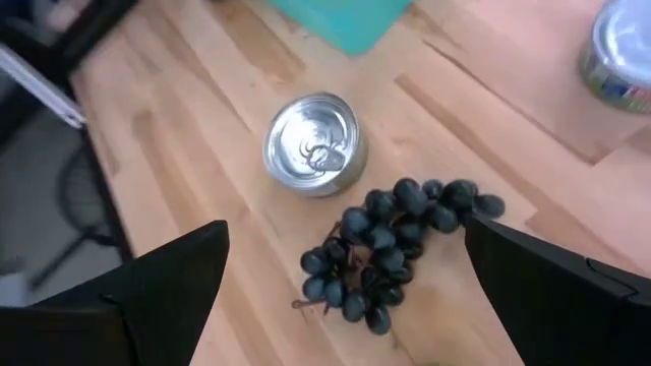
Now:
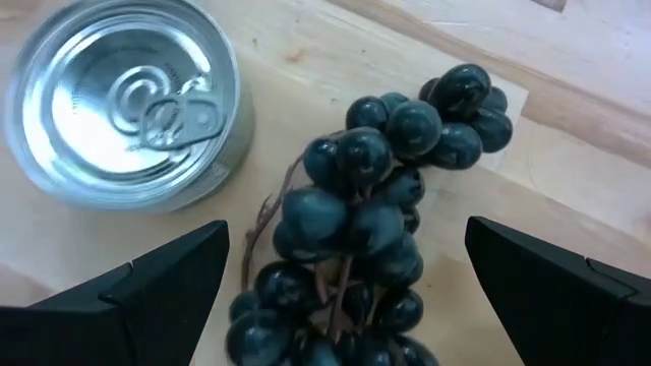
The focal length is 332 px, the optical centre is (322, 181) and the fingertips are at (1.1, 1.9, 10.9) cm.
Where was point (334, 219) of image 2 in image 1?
[362, 227]
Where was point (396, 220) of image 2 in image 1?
[390, 238]
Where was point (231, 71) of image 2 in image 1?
[353, 144]
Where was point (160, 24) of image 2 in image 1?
[334, 111]
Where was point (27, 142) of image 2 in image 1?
[268, 149]
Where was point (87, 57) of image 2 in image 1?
[301, 118]
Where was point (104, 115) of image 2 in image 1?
[298, 145]
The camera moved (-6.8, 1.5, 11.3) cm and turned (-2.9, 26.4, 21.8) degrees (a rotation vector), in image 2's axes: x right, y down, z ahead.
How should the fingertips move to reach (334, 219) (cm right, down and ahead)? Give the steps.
Match in image 1: (362, 227)
Lens distortion: small
Corrected for the turn = (362, 227) rotated by (2.9, -26.4, -21.8) degrees = (220, 223)
Shift in x = 220 − 334 = -114 px
Pixels from centre = 220 − 322 = -102 px
Depth = (focal length × move right − pixels from centre × move ahead) / shift = (332 × (-6.8) − (-102) × 11.3) / (-114) = (-2257.6 − (-1152.6)) / (-114) = -1105 / (-114) = 9.7 cm
Right of the camera = (x − centre x) × depth / focal length = (334 − 322) × 9.7 / 332 = 0.4 cm
Down from the camera = (y − centre y) × depth / focal length = (219 − 181) × 9.7 / 332 = 1.1 cm
From the fingertips = (right, down, depth) − fingertips = (0.4, 1.1, 9.7) − (1.1, 1.9, 10.9) = (-0.7, -0.8, -1.2) cm
Between the fingers? maybe
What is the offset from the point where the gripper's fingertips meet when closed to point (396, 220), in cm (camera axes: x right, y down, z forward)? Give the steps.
Match in image 1: (390, 238)
Lens distortion: small
Corrected for the turn = (390, 238) rotated by (2.9, -26.4, -21.8) degrees = (251, 221)
Shift in x = 251 − 396 = -145 px
Pixels from centre = 251 − 322 = -71 px
Depth = (focal length × move right − pixels from centre × move ahead) / shift = (332 × (-6.8) − (-71) × 11.3) / (-145) = (-2257.6 − (-802.3)) / (-145) = -1455.3 / (-145) = 10.0 cm
Right of the camera = (x − centre x) × depth / focal length = (396 − 322) × 10.0 / 332 = 2.2 cm
Down from the camera = (y − centre y) × depth / focal length = (220 − 181) × 10.0 / 332 = 1.2 cm
From the fingertips = (right, down, depth) − fingertips = (2.2, 1.2, 10.0) − (1.1, 1.9, 10.9) = (1.1, -0.7, -0.9) cm
Between the fingers? yes
